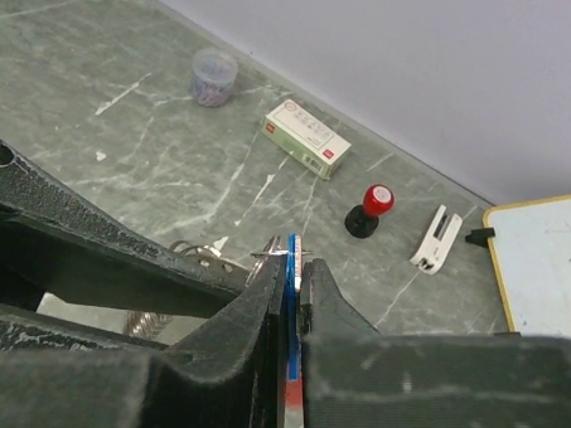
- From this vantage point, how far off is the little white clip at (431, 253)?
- 63.4 cm
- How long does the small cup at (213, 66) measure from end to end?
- 7.7 cm
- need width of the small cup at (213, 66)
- 5.3 cm
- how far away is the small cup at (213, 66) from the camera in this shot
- 65.3 cm
